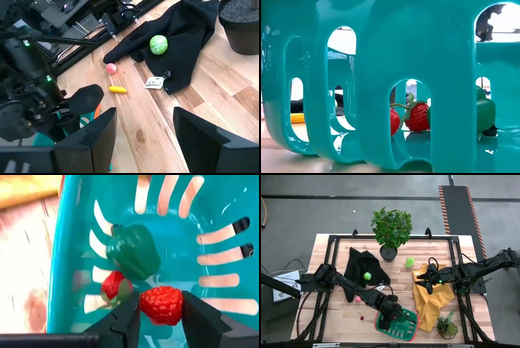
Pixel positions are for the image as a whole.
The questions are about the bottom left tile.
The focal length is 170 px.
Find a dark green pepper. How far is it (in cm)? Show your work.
Location: (133, 256)
Endpoints: (122, 225), (141, 280)
Size in the image = √((141 − 122)² + (280 − 225)²) = 58 px
Real size ≈ 6.0 cm
Distance from the camera = focal length × real size / size in the image = 170 × 6.0 / 58 = 17.6 cm
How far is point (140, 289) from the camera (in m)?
0.19
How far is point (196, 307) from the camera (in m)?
0.08
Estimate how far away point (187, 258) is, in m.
0.21
